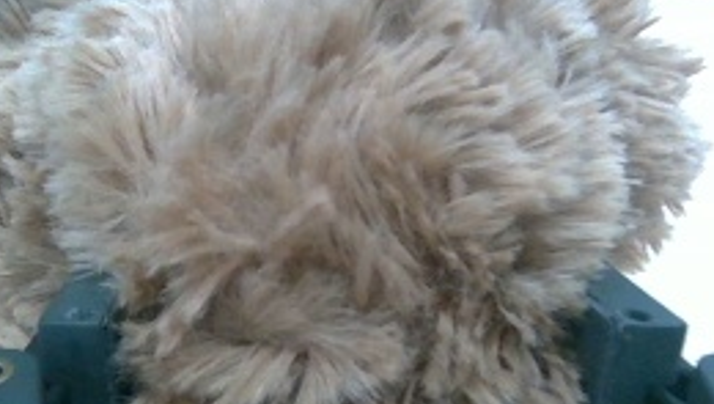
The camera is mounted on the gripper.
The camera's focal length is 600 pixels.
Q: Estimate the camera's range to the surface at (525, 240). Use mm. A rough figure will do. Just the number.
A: 74
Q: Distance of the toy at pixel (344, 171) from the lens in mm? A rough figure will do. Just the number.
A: 70
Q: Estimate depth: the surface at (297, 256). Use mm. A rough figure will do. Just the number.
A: 68
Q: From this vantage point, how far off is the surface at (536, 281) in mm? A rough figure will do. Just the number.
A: 74
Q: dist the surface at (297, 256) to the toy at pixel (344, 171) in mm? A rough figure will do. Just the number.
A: 11
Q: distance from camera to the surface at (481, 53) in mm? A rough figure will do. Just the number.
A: 78
